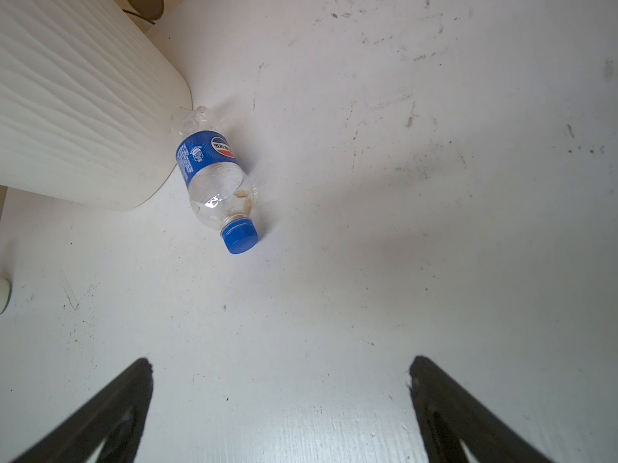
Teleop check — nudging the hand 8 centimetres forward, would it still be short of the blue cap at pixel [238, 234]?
Yes
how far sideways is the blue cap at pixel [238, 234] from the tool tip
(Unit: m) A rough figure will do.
Left: 0.04 metres
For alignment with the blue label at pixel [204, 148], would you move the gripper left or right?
Left
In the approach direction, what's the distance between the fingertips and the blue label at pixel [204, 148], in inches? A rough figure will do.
Approx. 8 inches
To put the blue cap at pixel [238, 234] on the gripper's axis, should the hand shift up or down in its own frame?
Down
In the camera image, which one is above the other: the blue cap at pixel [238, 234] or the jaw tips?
The blue cap at pixel [238, 234]
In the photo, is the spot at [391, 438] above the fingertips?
No
